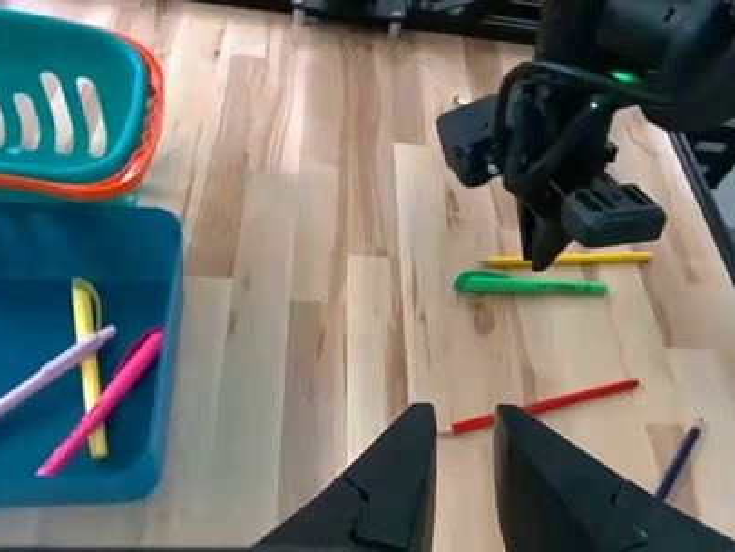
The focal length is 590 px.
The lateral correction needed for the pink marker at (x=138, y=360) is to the left.
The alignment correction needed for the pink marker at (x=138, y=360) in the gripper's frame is 200 mm to the left and 97 mm down.
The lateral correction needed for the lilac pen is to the left.
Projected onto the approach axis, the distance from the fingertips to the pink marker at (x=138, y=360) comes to 267 mm.
